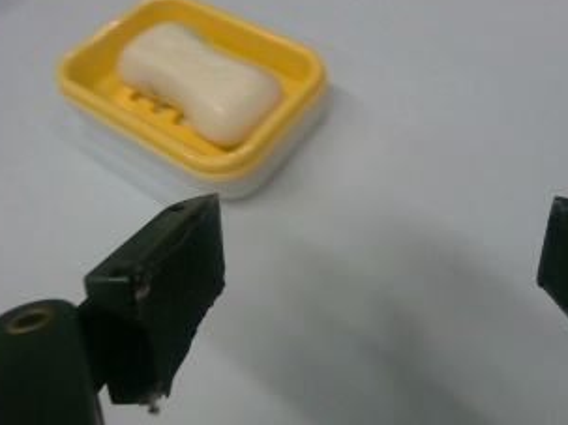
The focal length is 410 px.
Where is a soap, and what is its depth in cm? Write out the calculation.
Location: (197, 68)
Endpoints: (177, 107), (217, 49)
Apparent size = √((217 − 177)² + (107 − 49)²) = 70 px
True size ≈ 3.8 cm
Depth = focal length × true size / apparent size = 410 × 3.8 / 70 = 22.3 cm
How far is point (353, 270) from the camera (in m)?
0.20
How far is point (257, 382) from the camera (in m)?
0.17
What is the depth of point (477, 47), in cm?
27.8
